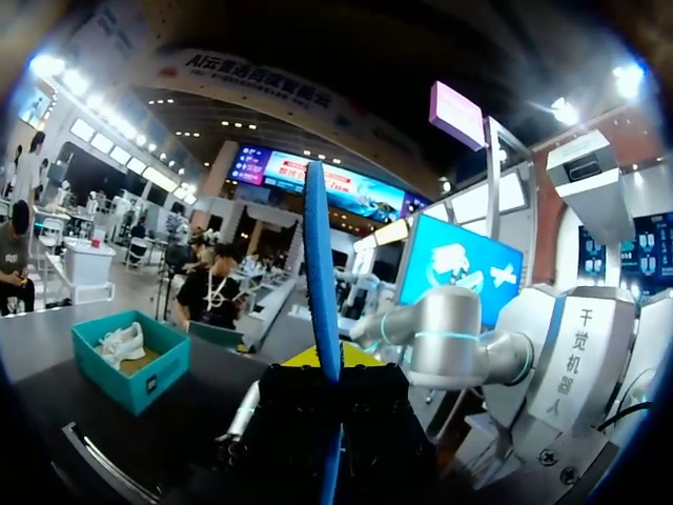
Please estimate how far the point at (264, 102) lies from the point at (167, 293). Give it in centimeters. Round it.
~472 centimeters

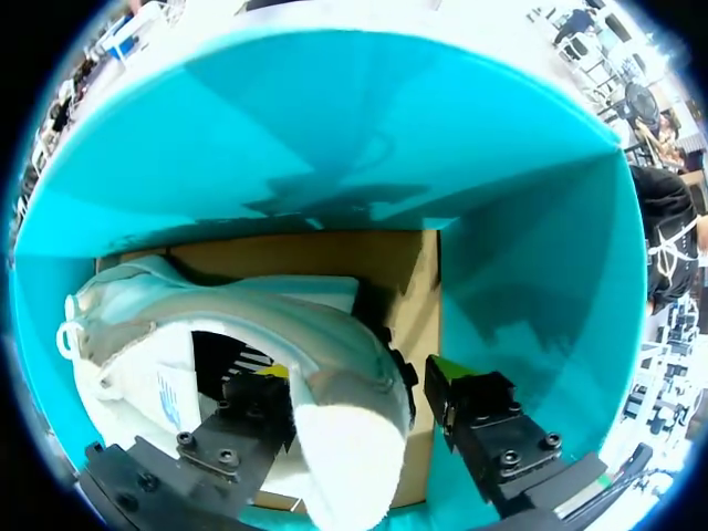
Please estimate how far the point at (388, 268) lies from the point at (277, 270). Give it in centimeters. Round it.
~7 centimeters

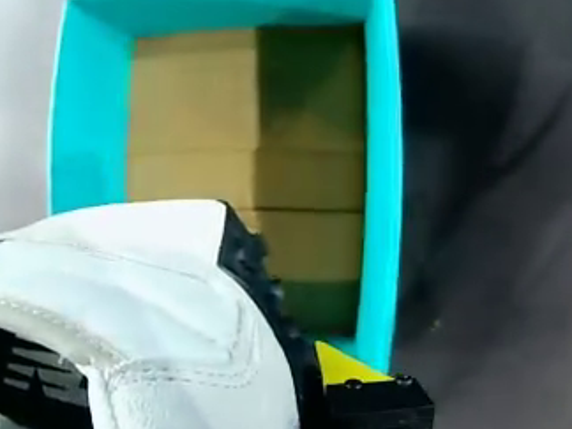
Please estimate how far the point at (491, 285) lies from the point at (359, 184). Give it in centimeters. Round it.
~21 centimeters

